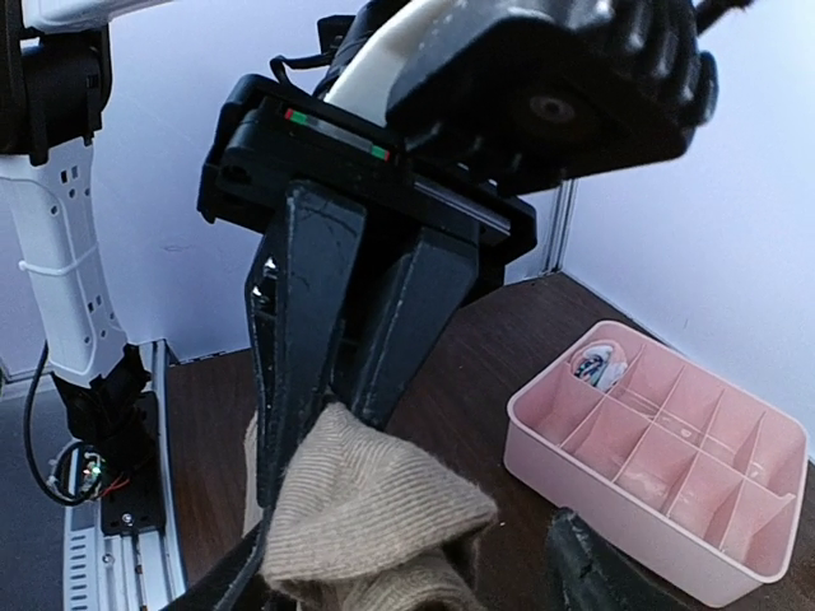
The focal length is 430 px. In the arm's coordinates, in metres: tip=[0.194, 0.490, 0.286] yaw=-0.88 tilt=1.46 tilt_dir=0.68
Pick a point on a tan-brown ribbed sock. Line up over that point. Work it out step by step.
Tan-brown ribbed sock: pixel (375, 531)
Spot straight below the gripper: (420, 533)
Offset right in the image ≈ -0.008 m
Offset up in the image ≈ -0.016 m
Image right, in the arm's axes = (cos(yaw), sin(yaw)) = (cos(-0.88), sin(-0.88)) = (0.637, -0.771)
Image up, in the arm's axes = (-sin(yaw), cos(yaw)) = (0.771, 0.637)
Move = offset right × image right + offset up × image up = -0.008 × (0.637, -0.771) + (-0.016) × (0.771, 0.637) = (-0.017, -0.004) m
Target = tip + move = (0.194, 0.490) + (-0.017, -0.004) = (0.177, 0.486) m
Length of the move = √((-0.017)² + (-0.004)²) = 0.017 m
Lined up before the move (within 0.02 m)? 0.017 < 0.02, so yes
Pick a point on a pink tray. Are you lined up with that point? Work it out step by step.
Pink tray: pixel (678, 465)
Spot straight below the gripper: (420, 533)
Offset right in the image ≈ 0.279 m
Offset up in the image ≈ 0.184 m
Image right, in the arm's axes = (cos(yaw), sin(yaw)) = (cos(-0.88), sin(-0.88)) = (0.637, -0.771)
Image up, in the arm's axes = (-sin(yaw), cos(yaw)) = (0.771, 0.637)
Move = offset right × image right + offset up × image up = 0.279 × (0.637, -0.771) + 0.184 × (0.771, 0.637) = (0.320, -0.098) m
Target = tip + move = (0.194, 0.490) + (0.320, -0.098) = (0.514, 0.392) m
Length of the move = √(0.320² + (-0.098)²) = 0.335 m
Lined up (within 0.02 m)? 0.335 ≥ 0.02, so no
